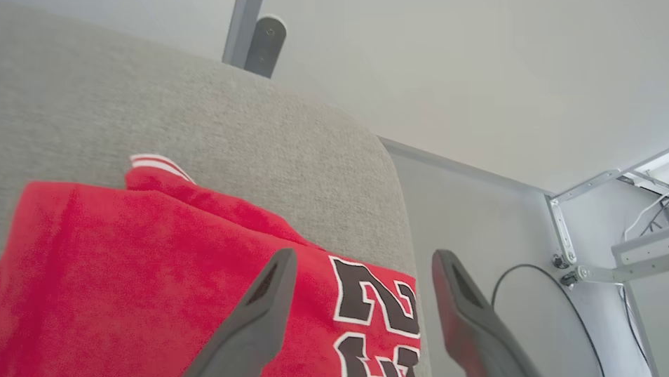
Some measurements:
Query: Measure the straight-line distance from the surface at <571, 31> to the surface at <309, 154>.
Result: 58.8 cm
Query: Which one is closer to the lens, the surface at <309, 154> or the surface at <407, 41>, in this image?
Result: the surface at <309, 154>
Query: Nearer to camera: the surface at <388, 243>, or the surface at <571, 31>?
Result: the surface at <388, 243>
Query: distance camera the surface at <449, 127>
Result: 80.8 cm
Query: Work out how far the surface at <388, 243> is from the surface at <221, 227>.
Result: 15.3 cm
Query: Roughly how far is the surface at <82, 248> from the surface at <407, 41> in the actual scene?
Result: 57.1 cm
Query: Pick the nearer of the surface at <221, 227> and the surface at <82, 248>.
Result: the surface at <82, 248>
